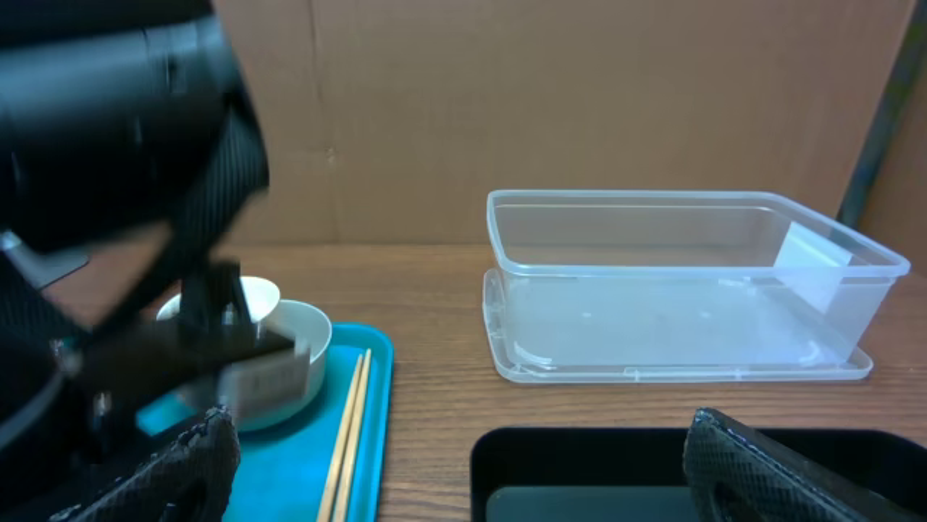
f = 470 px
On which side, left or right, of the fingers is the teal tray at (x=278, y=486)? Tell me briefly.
Measured against the claw, the teal tray at (x=278, y=486) lies left.

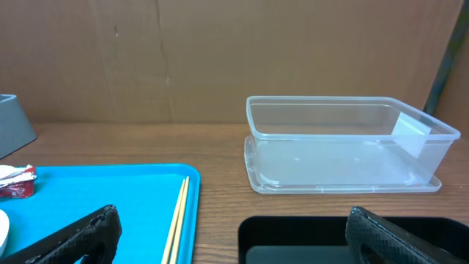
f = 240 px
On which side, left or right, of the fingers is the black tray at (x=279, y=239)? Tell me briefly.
Measured against the claw, the black tray at (x=279, y=239) lies right.

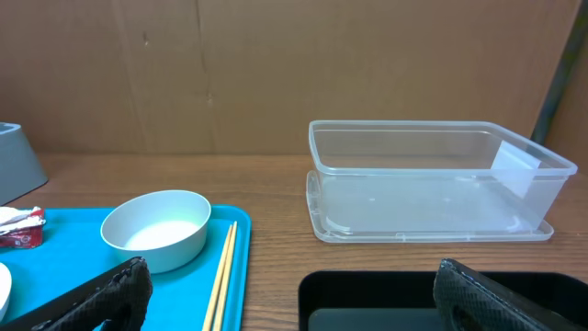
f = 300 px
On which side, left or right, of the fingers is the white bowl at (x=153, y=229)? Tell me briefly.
Measured against the claw, the white bowl at (x=153, y=229) lies left.

